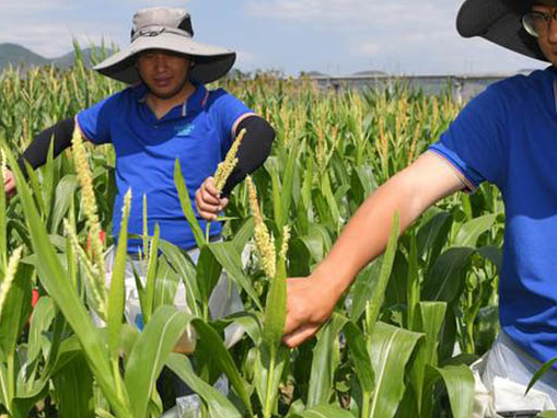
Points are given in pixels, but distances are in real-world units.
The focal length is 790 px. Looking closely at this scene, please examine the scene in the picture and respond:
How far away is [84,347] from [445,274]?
1.32m

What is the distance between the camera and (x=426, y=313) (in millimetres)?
1864

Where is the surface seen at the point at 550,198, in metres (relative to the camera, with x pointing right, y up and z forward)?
(0.59, 0.02, 1.74)

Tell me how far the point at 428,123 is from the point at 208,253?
498 centimetres

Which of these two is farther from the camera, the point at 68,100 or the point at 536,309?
the point at 68,100

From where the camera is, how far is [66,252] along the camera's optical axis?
1691 millimetres

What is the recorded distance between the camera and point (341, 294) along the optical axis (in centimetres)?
163

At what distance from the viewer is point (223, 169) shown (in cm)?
179

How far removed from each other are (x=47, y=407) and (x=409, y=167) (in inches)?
64.6

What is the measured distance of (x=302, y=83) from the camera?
1145cm

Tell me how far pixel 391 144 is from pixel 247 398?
333 centimetres

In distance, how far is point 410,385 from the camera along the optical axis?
1853 millimetres

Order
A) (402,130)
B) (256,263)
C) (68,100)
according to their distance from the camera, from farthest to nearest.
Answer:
(68,100) → (402,130) → (256,263)

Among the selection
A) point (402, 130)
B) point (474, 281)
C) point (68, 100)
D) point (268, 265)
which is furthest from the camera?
point (68, 100)

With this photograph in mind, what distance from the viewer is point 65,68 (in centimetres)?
852

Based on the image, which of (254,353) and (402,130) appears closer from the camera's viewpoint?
(254,353)

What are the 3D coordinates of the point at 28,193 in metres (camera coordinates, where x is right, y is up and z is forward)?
(-0.43, 0.03, 1.35)

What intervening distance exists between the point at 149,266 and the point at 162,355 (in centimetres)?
28

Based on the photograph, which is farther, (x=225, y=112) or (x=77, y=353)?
(x=225, y=112)

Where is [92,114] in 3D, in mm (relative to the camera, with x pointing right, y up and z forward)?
(-729, 371, 3087)

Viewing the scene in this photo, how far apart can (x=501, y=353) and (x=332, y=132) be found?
13.2 feet

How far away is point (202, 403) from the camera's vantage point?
1.65 meters

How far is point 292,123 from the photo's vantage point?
6.40m
